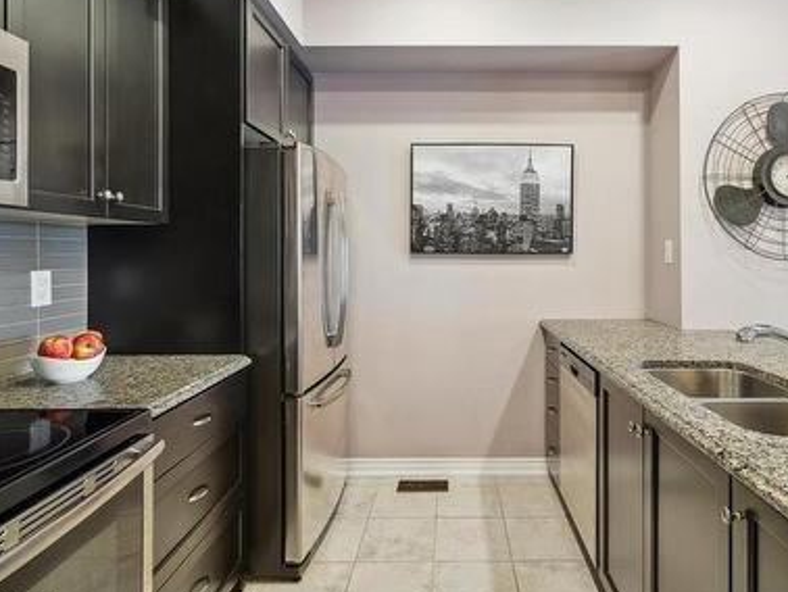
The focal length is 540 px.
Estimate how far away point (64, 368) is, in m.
1.621
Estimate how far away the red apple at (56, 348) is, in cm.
163.2
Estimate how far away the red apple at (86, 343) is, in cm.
168.8
